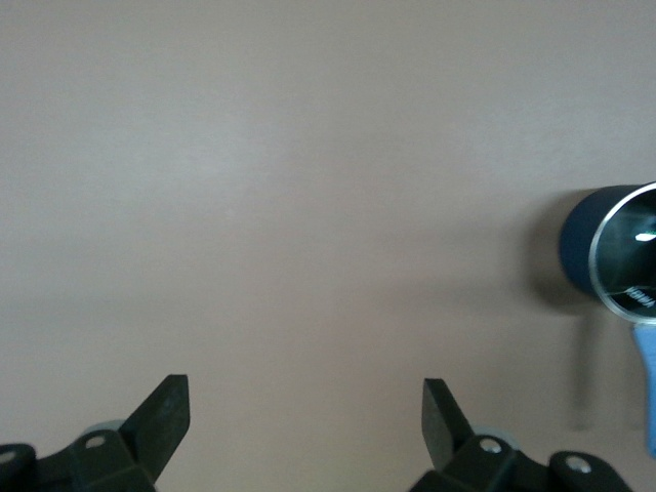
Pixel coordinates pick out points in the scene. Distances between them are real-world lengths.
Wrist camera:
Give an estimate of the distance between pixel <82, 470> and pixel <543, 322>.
58.9 centimeters
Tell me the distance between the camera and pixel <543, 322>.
55.7 centimeters
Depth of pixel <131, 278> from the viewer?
56.2 centimeters
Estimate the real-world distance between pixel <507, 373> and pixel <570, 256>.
18.8 centimeters
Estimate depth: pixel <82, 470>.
9.2 centimeters
